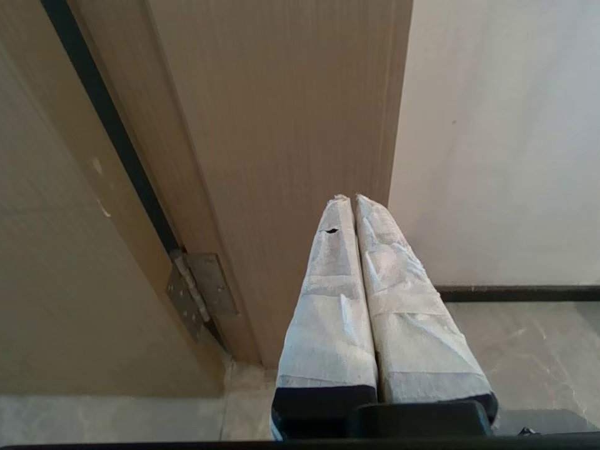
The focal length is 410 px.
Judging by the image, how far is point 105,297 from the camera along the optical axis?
1.588ft

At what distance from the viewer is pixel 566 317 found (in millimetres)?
806

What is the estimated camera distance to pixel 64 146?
0.32 metres

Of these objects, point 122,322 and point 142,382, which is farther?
point 142,382

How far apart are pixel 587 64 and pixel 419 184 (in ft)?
0.83

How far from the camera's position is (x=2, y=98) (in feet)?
0.96

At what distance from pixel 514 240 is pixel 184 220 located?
562mm

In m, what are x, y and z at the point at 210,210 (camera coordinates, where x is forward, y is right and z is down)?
(0.459, -0.098, -0.016)

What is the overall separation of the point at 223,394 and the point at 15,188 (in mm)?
513

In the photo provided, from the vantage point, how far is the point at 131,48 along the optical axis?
331 millimetres

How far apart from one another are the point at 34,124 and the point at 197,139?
125mm

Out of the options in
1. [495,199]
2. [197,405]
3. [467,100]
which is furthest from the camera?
[197,405]

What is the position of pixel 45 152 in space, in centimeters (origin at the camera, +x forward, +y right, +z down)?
(32.6, -19.8, -5.7)

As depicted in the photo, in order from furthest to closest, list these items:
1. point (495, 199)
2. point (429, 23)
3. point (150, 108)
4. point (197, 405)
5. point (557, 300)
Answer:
point (557, 300), point (197, 405), point (495, 199), point (429, 23), point (150, 108)

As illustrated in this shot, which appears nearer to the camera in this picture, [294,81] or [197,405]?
[294,81]

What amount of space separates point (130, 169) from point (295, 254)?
206mm

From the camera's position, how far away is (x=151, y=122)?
382 millimetres

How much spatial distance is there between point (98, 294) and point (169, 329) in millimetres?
102

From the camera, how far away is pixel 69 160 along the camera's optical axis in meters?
0.33

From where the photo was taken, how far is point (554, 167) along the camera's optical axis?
57.6 centimetres

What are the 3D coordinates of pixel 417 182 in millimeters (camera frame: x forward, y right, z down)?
(612, 179, -65)

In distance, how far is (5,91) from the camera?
0.942 ft

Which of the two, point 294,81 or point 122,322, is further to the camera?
point 122,322
